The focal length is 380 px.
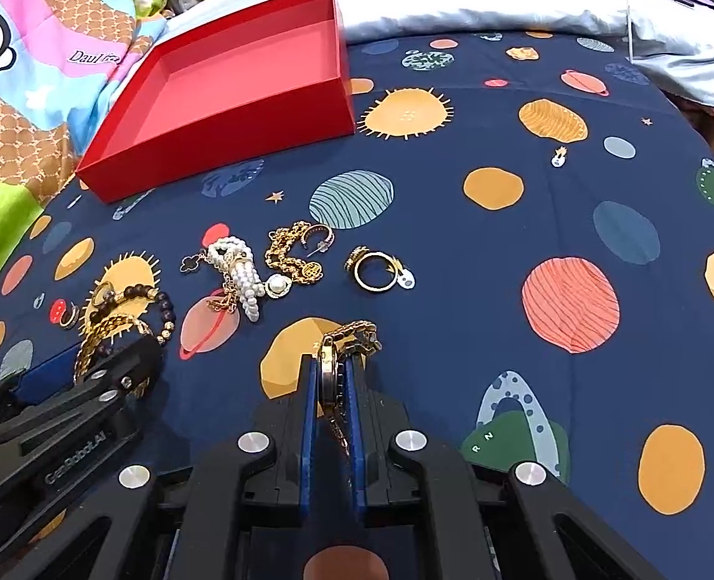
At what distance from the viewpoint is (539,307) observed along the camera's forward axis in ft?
0.498

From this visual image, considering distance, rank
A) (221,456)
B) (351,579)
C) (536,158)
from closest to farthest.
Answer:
(221,456), (351,579), (536,158)

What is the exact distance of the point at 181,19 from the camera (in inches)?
28.15

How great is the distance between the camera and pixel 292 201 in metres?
0.227

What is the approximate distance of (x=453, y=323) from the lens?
0.157 metres

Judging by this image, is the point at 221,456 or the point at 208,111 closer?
the point at 221,456

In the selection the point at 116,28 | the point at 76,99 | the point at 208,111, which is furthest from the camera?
the point at 116,28

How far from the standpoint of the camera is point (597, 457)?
110 mm

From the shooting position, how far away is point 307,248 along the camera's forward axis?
201 millimetres

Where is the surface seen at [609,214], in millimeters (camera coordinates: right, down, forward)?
(136, -38, 171)

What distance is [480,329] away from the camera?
153mm

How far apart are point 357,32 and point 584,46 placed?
26.4 cm

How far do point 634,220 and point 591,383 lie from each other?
0.100 metres

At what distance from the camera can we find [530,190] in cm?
19.3

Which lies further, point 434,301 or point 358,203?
point 358,203

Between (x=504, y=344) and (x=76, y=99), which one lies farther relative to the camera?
(x=76, y=99)

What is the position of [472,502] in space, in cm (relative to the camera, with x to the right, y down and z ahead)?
(2.0, 3.6, 5.7)

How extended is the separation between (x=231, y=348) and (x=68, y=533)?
13.5 cm

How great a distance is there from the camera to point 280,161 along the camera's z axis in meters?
0.257

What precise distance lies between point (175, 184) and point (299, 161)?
11.0 centimetres

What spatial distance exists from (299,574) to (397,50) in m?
0.439

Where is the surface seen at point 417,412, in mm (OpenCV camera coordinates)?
(23, 46, 138)

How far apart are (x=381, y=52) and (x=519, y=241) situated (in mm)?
297
